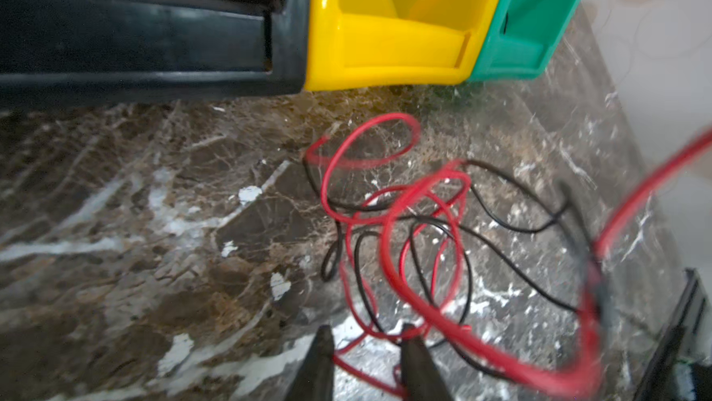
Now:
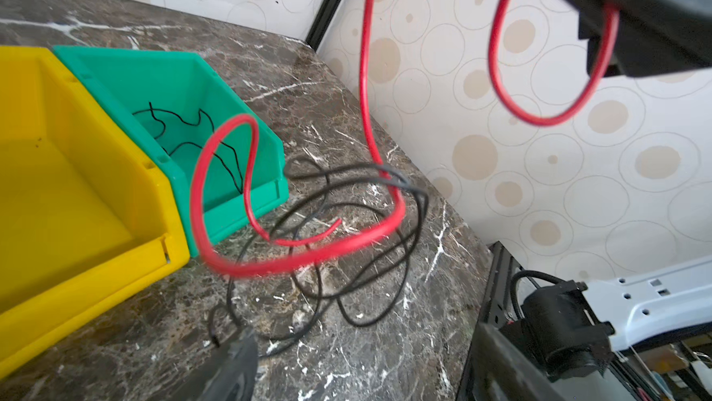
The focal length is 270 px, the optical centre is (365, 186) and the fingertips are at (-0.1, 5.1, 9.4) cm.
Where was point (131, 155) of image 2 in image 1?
out of view
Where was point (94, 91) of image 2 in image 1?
out of view
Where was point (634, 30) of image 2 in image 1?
out of view
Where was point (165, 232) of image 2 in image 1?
[473, 27]
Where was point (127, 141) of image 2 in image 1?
out of view
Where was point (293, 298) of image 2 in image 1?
[513, 189]
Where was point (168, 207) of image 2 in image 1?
out of view
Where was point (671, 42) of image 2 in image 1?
out of view
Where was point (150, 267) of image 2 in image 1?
[441, 60]
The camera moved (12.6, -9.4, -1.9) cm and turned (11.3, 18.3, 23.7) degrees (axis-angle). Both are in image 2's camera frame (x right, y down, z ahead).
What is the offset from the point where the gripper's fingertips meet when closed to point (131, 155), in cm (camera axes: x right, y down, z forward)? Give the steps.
In image 1: out of view, so can't triangulate
Estimated depth ≈ 19.4 cm
Right of the camera = (x - centre x) × depth / focal length = (131 - 365) × 19.4 / 270 = -16.8 cm
Down from the camera = (y - centre y) × depth / focal length = (155 - 186) × 19.4 / 270 = -2.2 cm
From the fingertips = (right, down, depth) - fingertips = (-16.8, -2.2, 19.4) - (-0.1, 5.1, 9.4) = (-16.7, -7.3, 10.0) cm
Would closing now pinch that exact spot? no
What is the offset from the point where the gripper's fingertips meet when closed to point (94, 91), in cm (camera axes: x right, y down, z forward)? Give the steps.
In image 1: out of view, so can't triangulate
Estimated depth ≈ 20.6 cm
Right of the camera ≈ -20.8 cm
Down from the camera ≈ -6.8 cm
From the fingertips = (right, down, depth) - fingertips = (-20.8, -6.8, 20.6) - (-0.1, 5.1, 9.4) = (-20.7, -11.9, 11.2) cm
Would closing now pinch that exact spot? no
